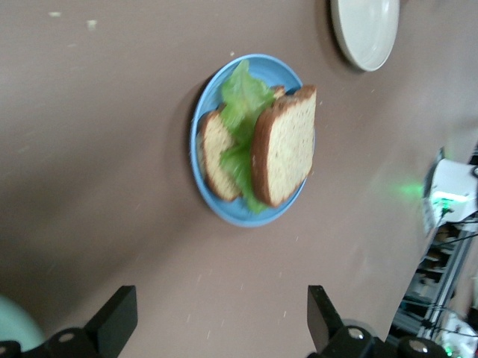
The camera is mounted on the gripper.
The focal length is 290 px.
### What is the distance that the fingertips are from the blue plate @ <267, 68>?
About 275 millimetres.

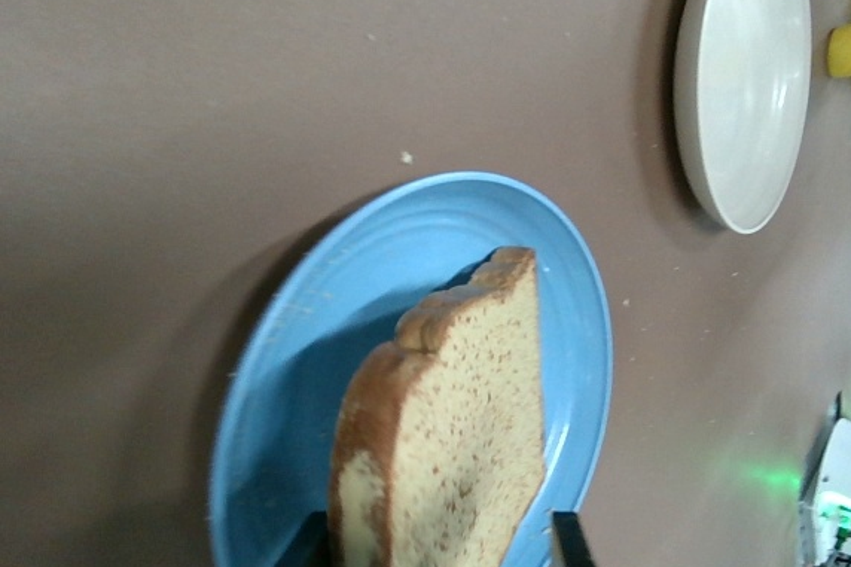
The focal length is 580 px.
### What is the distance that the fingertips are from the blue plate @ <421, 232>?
About 112 millimetres.

